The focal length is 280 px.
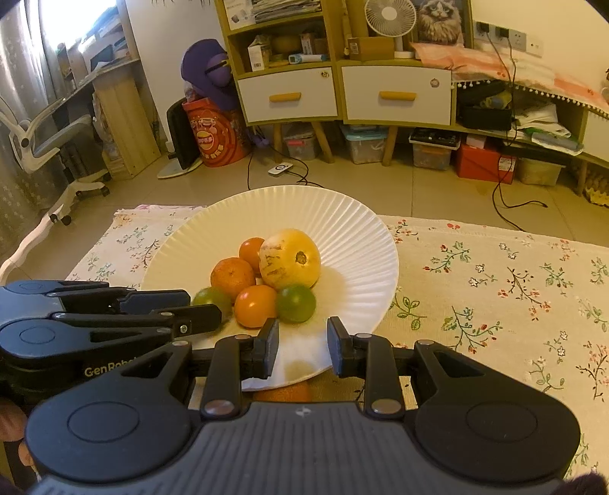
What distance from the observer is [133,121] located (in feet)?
4.481

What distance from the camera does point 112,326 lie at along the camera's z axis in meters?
0.111

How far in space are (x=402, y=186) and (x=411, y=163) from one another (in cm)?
17.5

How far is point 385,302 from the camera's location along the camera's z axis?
0.566ft

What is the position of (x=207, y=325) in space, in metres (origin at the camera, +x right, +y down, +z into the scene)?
(-0.061, 0.043, 0.174)

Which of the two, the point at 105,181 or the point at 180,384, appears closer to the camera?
the point at 180,384

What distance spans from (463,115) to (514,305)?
0.832m

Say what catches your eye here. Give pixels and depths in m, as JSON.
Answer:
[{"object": "floral-print cloth", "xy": [495, 274], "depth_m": 0.211}]

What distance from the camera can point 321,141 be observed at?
1035 mm

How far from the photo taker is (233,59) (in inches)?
33.44

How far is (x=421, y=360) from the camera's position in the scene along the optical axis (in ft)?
0.254

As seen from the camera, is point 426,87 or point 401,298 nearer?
point 401,298

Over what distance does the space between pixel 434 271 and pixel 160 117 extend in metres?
1.816

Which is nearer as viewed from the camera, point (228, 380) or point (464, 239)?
point (228, 380)

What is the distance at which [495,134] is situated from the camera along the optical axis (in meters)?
0.718

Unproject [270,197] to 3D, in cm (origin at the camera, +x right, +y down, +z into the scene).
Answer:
(-3.3, -6.3, 28.7)

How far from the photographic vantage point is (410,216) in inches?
31.24

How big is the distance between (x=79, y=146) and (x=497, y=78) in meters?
2.265
